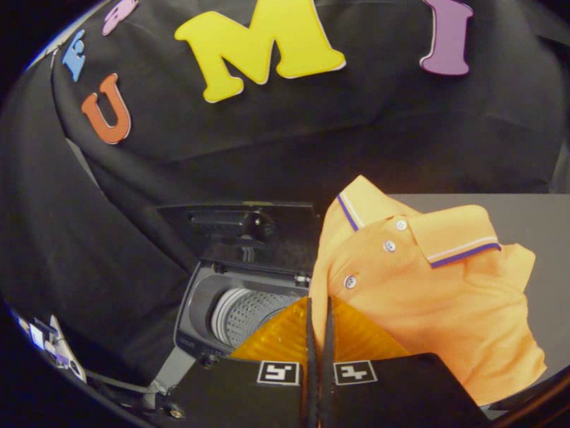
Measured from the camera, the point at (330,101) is 46.3 cm away.
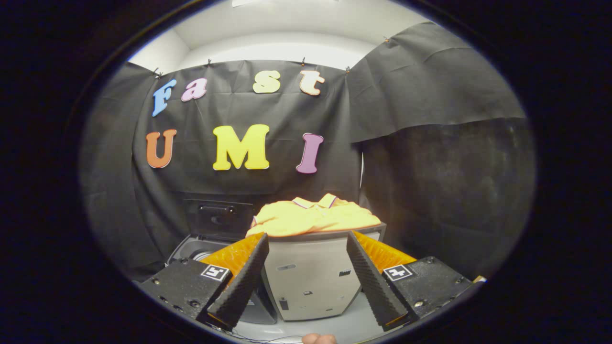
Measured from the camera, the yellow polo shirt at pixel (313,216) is 42.5 cm away.
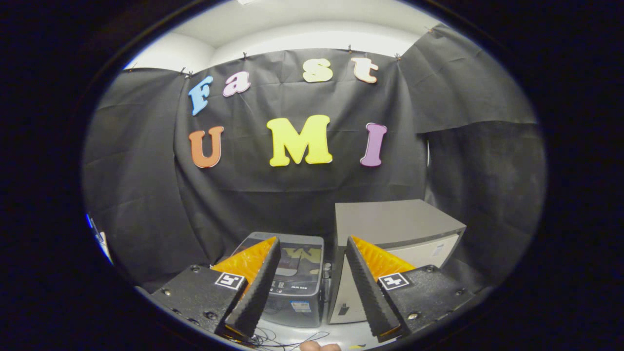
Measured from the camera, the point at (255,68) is 55.8 cm away.
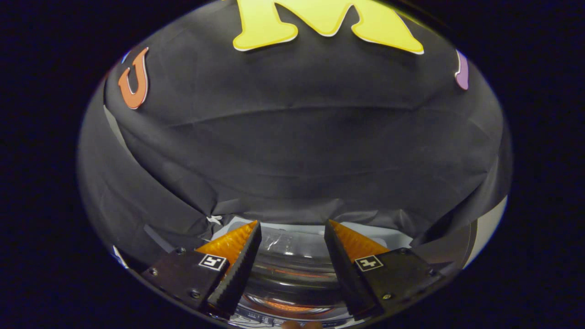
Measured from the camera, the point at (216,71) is 19.8 cm away.
